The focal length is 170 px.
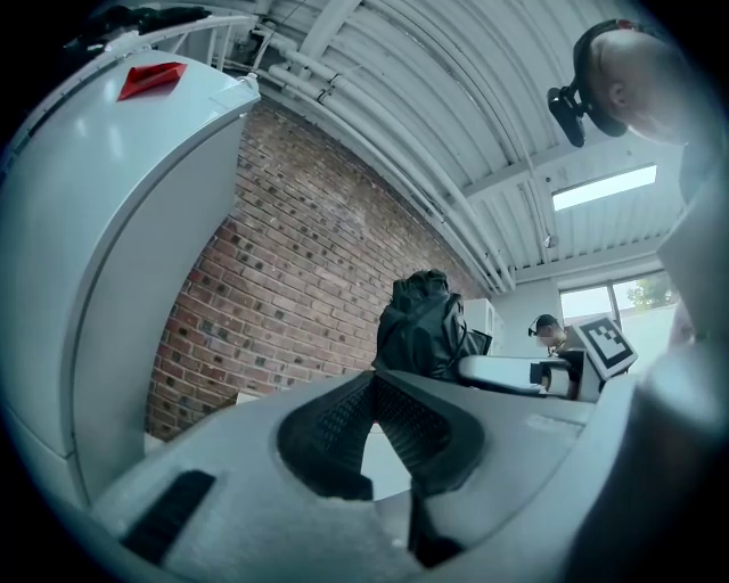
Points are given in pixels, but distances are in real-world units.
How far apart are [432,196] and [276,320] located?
5.146 feet

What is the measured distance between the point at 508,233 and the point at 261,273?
272.0cm

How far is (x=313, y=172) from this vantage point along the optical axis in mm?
999

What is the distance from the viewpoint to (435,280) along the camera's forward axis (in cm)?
21.5

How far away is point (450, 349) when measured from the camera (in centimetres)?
16.8

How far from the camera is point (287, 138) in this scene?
904 mm

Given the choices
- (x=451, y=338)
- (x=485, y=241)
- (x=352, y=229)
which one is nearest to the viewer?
(x=451, y=338)

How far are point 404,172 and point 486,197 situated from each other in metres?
0.90

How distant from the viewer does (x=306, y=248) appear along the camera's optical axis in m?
0.90

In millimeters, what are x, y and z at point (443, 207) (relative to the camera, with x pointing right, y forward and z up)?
(696, 1496, 744)

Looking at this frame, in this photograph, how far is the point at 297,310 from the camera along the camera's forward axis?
0.82 m

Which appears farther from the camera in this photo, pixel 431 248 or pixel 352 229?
pixel 431 248

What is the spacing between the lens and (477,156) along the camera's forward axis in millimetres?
1256

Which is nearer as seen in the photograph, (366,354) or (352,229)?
(366,354)

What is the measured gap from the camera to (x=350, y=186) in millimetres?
1170

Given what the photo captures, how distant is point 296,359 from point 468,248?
2.15m

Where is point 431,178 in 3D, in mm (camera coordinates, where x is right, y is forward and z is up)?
(650, 1633, 1164)

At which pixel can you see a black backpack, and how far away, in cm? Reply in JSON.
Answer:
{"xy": [424, 331], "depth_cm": 17.8}
